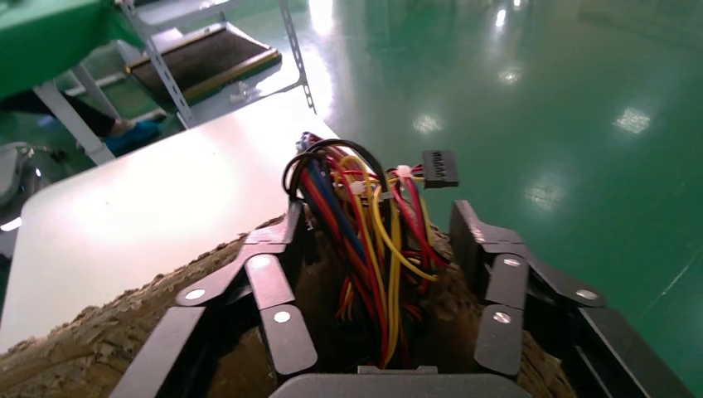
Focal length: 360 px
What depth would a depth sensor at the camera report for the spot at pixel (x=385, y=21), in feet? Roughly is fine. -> 9
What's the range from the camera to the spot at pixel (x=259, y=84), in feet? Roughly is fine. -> 5
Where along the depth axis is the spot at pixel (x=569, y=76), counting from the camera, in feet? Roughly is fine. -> 6
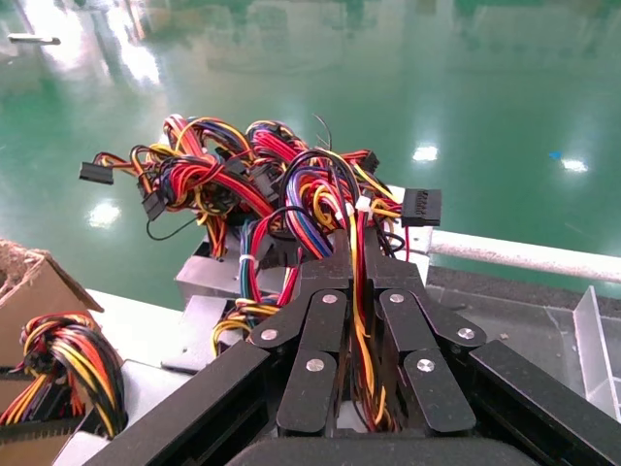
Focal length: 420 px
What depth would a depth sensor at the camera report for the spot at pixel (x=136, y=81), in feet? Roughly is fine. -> 10
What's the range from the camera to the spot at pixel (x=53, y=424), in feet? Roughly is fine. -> 1
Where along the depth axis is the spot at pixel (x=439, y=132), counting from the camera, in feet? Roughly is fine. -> 8
